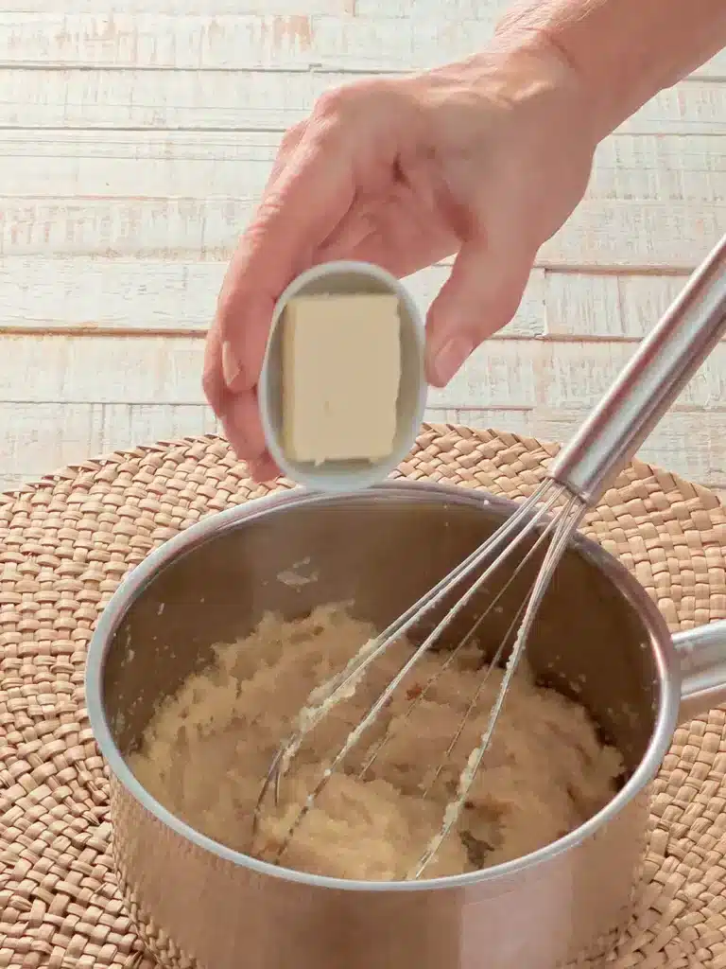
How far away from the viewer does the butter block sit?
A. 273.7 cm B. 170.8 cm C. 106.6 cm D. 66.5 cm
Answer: D
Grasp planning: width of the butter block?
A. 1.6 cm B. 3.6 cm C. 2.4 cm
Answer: B
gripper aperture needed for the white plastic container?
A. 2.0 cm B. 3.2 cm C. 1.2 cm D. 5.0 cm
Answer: D
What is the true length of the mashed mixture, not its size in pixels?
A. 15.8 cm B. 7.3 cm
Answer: A
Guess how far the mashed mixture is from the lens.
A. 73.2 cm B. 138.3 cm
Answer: A
